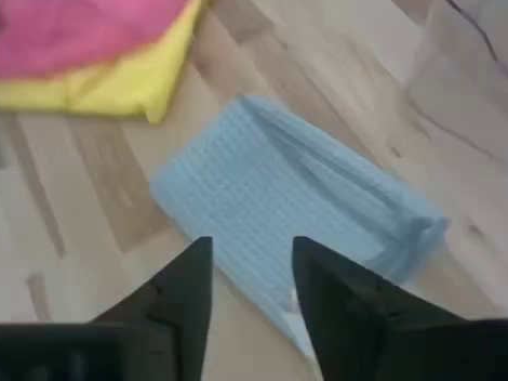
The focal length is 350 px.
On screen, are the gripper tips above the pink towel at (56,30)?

Nope.

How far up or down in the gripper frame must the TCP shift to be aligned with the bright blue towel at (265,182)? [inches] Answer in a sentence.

The up/down move of the end effector in its own frame that lines it up with the bright blue towel at (265,182) is 1.5 in down.

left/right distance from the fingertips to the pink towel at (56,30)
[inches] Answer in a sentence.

To line the gripper up with the pink towel at (56,30), it needs to move 6.5 in left.

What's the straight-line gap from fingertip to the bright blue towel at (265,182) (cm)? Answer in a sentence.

Right now, the bright blue towel at (265,182) is 17.5 cm from the gripper tips.

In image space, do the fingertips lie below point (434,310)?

Nope.

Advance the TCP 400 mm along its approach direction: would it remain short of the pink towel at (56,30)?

Nope

